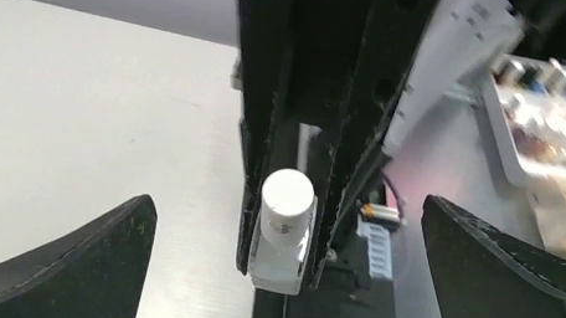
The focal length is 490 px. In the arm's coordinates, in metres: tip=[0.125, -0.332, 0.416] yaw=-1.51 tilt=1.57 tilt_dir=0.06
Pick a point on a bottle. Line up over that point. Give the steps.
Bottle: at (283, 230)
Spot straight below the gripper: (288, 206)
Error right in the picture ≈ 0.001 m
Error up in the picture ≈ -0.001 m
Picture right, in the arm's axes = (cos(yaw), sin(yaw)) = (cos(-1.51), sin(-1.51)) = (0.061, -0.998)
Picture up, in the arm's axes = (-sin(yaw), cos(yaw)) = (0.998, 0.061)
Move = error right * picture right + error up * picture up = 0.001 * (0.061, -0.998) + (-0.001) * (0.998, 0.061) = (-0.001, -0.001) m
Goal = tip + move = (0.125, -0.332) + (-0.001, -0.001) = (0.124, -0.333) m
Distance to move = sqrt((-0.001)^2 + (-0.001)^2) = 0.001 m
Already lined up (within 0.02 m)? 0.001 < 0.02, so yes
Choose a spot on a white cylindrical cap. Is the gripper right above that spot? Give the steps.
White cylindrical cap: at (288, 193)
Spot straight below the gripper: (288, 206)
Error right in the picture ≈ -0.001 m
Error up in the picture ≈ 0.004 m
Picture right, in the arm's axes = (cos(yaw), sin(yaw)) = (cos(-1.51), sin(-1.51)) = (0.061, -0.998)
Picture up, in the arm's axes = (-sin(yaw), cos(yaw)) = (0.998, 0.061)
Move = error right * picture right + error up * picture up = -0.001 * (0.061, -0.998) + 0.004 * (0.998, 0.061) = (0.004, 0.001) m
Goal = tip + move = (0.125, -0.332) + (0.004, 0.001) = (0.129, -0.331) m
Distance to move = sqrt(0.004^2 + 0.001^2) = 0.004 m
Lined up (within 0.02 m)? 0.004 < 0.02, so yes
